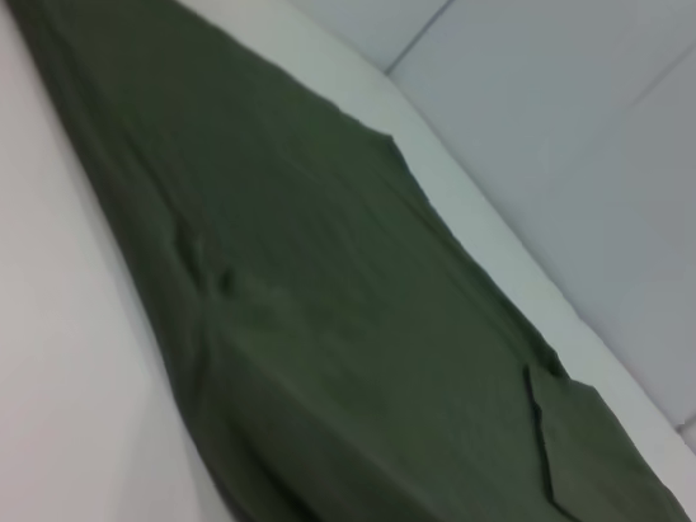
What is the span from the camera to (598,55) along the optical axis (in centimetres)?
113.3

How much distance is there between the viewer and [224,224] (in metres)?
0.436

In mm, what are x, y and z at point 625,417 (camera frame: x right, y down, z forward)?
(284, 160, 796)

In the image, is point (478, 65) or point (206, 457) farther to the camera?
point (478, 65)

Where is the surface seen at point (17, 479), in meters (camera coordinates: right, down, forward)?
(-0.093, 0.062, 0.221)

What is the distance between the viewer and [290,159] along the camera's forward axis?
0.610m

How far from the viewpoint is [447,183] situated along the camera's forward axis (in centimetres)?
104.6

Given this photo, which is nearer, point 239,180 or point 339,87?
point 239,180

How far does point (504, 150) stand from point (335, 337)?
0.835m

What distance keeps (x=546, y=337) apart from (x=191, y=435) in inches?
23.09

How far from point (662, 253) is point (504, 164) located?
0.938 ft

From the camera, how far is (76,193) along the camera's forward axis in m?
0.354

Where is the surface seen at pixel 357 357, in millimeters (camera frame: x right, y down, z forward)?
(5, 54, 429)

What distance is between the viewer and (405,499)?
34.2cm

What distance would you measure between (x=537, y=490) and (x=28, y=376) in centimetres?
32.9

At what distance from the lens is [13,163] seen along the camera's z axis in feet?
1.102

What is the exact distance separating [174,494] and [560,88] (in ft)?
3.389

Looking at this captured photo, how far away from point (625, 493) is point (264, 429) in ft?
1.181

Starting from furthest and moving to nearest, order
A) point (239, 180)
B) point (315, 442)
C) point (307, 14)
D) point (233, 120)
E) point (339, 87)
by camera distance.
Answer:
point (307, 14) > point (339, 87) > point (233, 120) > point (239, 180) > point (315, 442)

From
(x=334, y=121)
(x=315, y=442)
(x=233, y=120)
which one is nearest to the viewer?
(x=315, y=442)

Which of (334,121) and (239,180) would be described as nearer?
(239,180)

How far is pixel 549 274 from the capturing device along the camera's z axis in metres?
1.093

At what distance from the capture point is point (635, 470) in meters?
0.605
